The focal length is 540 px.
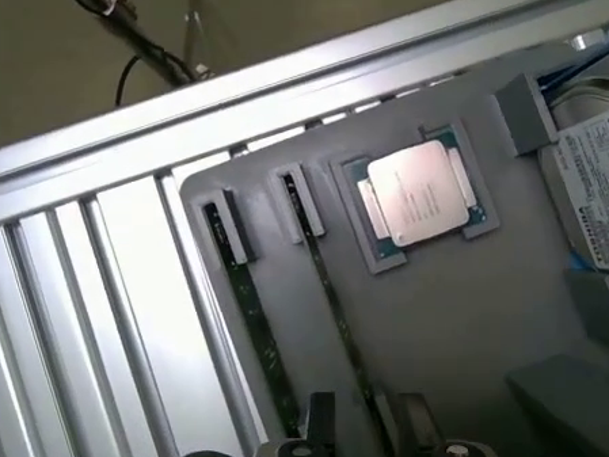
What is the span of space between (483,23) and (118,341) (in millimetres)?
246

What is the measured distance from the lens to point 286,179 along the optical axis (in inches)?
9.44

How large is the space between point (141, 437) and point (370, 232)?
152mm

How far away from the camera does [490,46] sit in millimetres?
265

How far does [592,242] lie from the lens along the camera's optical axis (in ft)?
0.737

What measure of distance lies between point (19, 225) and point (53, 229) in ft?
0.065

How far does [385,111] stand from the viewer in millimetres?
259

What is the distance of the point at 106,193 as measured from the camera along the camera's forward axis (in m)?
0.274

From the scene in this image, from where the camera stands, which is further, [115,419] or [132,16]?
[132,16]

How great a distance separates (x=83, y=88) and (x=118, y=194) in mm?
1012

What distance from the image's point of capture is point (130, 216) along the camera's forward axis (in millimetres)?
273

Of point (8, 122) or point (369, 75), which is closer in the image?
point (369, 75)

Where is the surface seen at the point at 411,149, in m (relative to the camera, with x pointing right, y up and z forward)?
(0.049, 0.036, 0.243)

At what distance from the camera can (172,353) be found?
271mm

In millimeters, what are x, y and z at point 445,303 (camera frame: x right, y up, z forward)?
(68, -36, 255)

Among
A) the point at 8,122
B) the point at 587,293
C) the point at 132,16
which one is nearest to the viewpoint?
the point at 587,293

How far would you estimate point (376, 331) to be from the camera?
0.840 feet

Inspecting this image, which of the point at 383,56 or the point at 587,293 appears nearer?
the point at 587,293

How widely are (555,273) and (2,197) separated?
0.910 feet

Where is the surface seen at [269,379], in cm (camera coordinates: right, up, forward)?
(-1.5, -6.5, 23.4)

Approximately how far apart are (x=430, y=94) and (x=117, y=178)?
0.162 meters

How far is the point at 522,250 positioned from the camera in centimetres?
25.4

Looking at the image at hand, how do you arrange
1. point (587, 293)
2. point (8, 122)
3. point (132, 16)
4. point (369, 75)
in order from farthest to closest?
point (8, 122), point (132, 16), point (369, 75), point (587, 293)
